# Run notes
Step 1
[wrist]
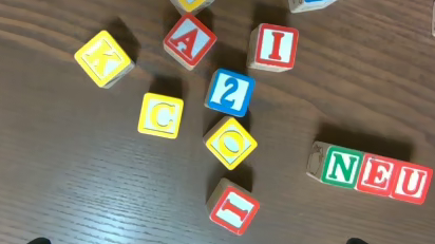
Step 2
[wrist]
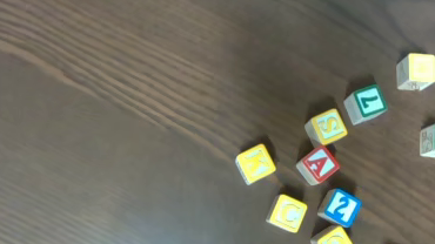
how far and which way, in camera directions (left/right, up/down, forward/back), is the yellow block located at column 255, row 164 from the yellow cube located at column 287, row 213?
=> Left 1.2in, then up 1.9in, then forward 0.2in.
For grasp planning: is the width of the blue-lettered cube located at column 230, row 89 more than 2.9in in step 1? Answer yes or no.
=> No.
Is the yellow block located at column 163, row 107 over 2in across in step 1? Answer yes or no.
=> No.
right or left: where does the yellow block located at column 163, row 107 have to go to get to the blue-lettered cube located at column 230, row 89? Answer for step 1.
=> Right.
